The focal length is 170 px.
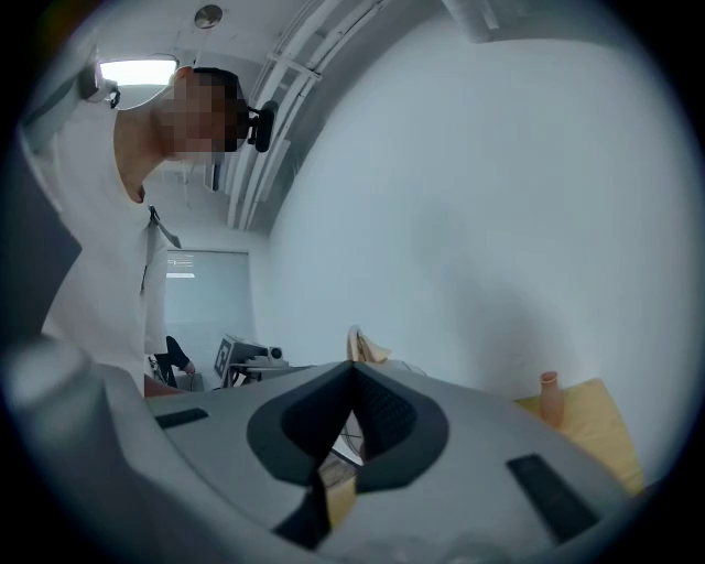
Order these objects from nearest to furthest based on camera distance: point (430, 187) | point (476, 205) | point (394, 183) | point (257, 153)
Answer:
point (476, 205)
point (430, 187)
point (394, 183)
point (257, 153)

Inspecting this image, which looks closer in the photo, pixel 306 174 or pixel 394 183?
pixel 394 183

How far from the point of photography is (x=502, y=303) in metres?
0.371

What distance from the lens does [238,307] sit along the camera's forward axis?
1.759 m

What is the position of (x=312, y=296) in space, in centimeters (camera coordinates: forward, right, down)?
(117.5, -28.9, 14.6)

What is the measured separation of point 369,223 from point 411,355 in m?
0.605

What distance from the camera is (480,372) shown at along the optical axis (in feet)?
1.287

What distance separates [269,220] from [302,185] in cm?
128.9

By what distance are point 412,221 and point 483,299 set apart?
36.6 cm

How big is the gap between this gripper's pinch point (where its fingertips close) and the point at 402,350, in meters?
0.599

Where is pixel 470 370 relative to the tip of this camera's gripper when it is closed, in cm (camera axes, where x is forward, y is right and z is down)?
(31.0, 38.0, 24.4)

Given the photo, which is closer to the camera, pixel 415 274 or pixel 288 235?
pixel 415 274

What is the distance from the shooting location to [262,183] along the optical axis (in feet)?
5.215

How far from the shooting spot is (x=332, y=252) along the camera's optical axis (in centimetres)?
99.7

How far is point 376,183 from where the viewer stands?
738mm

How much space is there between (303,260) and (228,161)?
1410mm

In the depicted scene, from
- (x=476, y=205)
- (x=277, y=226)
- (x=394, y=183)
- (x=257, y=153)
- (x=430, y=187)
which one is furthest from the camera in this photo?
(x=277, y=226)

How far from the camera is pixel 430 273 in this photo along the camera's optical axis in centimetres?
54.6

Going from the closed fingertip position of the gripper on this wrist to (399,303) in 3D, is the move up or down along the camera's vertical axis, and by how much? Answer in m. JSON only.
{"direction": "down", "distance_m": 0.053}

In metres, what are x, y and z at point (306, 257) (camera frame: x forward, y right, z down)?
(1.256, -0.352, -0.151)

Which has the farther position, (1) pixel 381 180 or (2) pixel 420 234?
(1) pixel 381 180

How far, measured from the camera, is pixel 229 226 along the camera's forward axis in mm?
1992

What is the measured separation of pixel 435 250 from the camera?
0.532 metres

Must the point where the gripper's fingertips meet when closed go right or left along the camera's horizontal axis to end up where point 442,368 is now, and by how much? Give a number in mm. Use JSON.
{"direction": "right", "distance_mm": 316}

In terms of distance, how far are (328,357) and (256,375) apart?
0.895 metres

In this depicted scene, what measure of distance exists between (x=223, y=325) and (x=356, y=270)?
70.70 inches

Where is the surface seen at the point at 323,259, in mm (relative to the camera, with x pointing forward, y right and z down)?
(1075, -190, -113)
